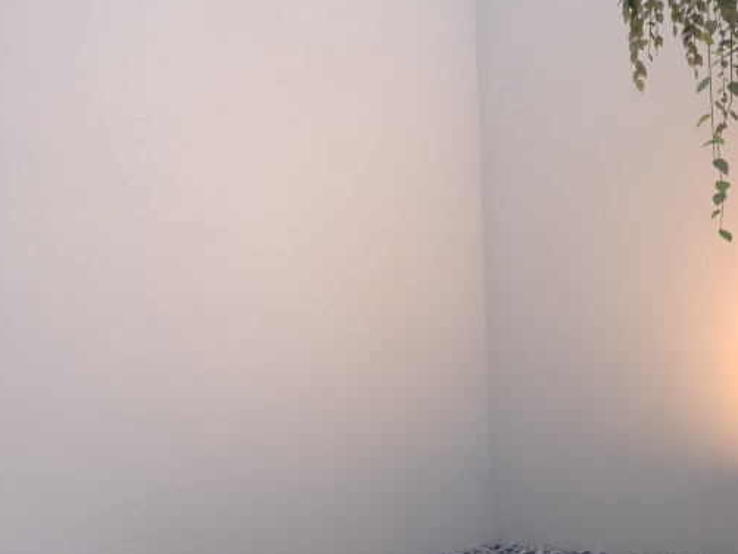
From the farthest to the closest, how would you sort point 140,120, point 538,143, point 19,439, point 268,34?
point 538,143 → point 268,34 → point 140,120 → point 19,439

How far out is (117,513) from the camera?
3.74 meters

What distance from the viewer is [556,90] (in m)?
4.37

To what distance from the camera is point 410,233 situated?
4.43m

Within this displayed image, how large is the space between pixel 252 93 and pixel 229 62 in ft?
0.37

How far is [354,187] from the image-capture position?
4.29 metres

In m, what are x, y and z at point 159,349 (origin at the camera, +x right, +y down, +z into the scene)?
(-0.54, 0.20, 3.84)

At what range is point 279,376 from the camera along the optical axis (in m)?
4.08

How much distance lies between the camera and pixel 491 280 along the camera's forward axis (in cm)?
461

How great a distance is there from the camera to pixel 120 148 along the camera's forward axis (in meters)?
3.80

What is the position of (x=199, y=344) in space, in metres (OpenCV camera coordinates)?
(-0.45, 0.19, 3.91)

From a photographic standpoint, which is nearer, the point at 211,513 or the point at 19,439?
the point at 19,439

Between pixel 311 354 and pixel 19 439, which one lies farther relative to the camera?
pixel 311 354

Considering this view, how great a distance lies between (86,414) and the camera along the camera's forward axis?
3699 mm

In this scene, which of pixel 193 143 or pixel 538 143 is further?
pixel 538 143

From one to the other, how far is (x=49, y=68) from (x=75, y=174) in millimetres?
279

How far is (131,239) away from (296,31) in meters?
0.86

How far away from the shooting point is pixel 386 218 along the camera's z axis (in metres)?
4.37

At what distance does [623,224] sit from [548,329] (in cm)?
49

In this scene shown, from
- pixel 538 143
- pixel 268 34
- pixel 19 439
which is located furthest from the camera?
pixel 538 143

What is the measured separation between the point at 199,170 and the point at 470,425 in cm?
132

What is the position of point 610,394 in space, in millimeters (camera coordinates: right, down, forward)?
(789, 397, 4181)

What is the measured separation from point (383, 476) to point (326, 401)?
0.35 metres
